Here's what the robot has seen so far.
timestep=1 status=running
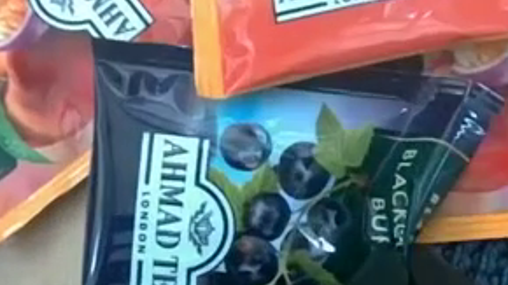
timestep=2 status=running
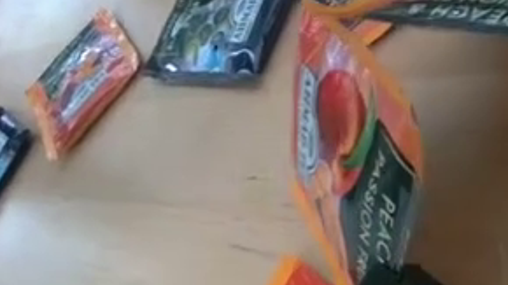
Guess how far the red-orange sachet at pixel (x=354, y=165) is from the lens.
Approximately 0.115 m
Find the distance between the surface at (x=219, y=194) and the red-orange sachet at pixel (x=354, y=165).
Approximately 0.092 m
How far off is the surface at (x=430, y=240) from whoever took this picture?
Approximately 0.137 m
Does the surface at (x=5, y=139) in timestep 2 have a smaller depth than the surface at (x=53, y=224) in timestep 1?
Nope
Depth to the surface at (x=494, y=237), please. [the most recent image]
Approximately 0.125 m
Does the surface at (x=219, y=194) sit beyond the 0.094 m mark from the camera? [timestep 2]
Yep
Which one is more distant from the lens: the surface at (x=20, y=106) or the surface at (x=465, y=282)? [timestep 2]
The surface at (x=20, y=106)
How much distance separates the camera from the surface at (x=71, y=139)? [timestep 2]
Approximately 0.286 m
